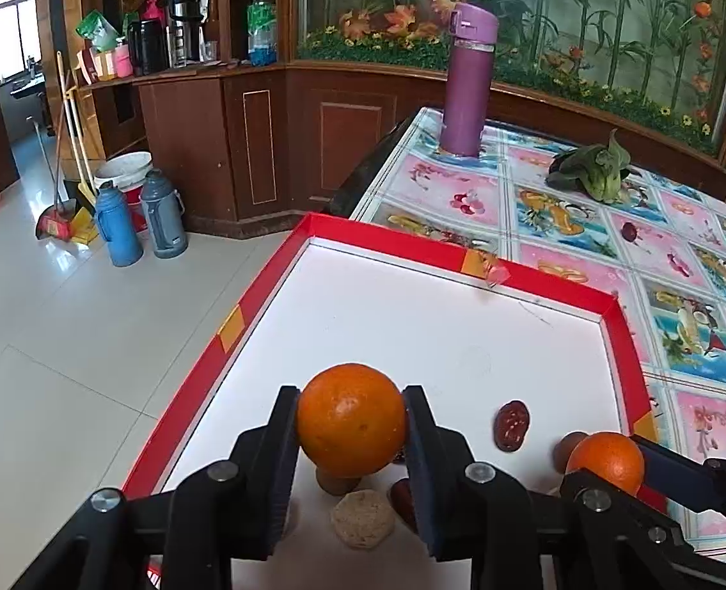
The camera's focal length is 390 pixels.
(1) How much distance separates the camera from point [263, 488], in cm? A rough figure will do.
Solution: 7 cm
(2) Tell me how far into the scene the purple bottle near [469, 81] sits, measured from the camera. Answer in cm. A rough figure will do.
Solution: 47 cm
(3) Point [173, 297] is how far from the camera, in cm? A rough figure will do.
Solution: 135 cm
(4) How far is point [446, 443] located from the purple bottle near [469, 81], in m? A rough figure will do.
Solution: 0.52 m
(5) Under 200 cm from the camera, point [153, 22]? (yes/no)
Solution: yes
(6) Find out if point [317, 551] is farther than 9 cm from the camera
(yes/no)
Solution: yes
